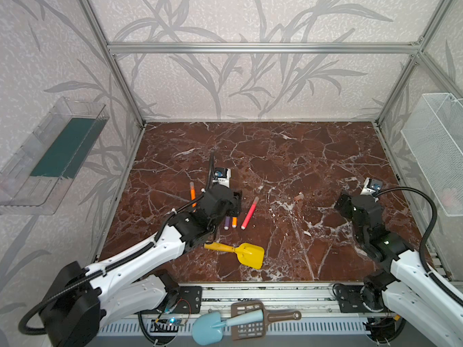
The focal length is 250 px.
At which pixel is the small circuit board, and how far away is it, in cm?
(170, 321), 72.0 cm
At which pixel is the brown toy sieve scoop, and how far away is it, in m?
(258, 329), 0.711 m
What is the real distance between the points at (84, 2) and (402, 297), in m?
1.241
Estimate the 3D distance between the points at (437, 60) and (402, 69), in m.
0.154
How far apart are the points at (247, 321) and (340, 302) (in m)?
0.278
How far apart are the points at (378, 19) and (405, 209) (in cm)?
70.9
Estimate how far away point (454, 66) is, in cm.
83.9
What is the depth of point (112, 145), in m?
1.041
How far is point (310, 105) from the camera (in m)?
1.221
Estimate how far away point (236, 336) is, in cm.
69.7
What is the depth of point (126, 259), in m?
0.468
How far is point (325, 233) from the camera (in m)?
0.894
